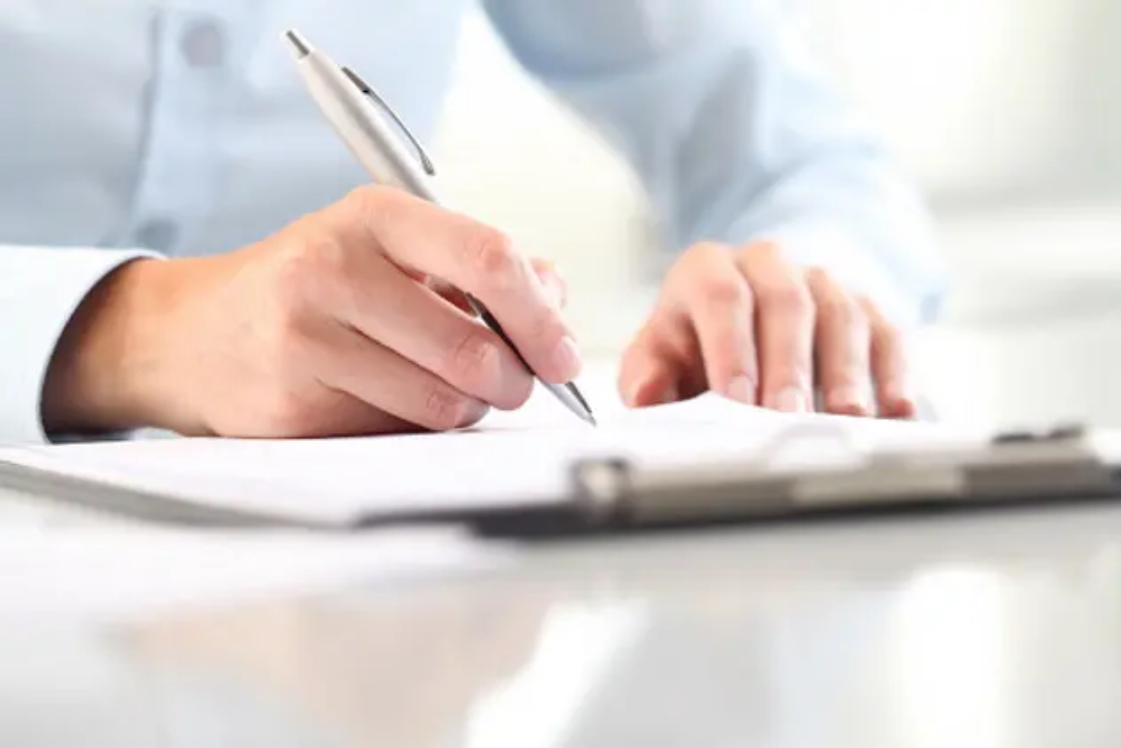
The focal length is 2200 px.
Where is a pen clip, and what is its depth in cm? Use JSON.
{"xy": [391, 114], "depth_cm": 62.0}
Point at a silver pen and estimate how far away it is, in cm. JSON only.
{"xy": [391, 160], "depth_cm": 59.6}
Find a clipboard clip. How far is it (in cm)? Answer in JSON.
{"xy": [850, 478], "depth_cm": 40.6}
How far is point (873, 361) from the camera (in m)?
0.673
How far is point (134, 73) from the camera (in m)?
0.776
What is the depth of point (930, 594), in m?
0.375
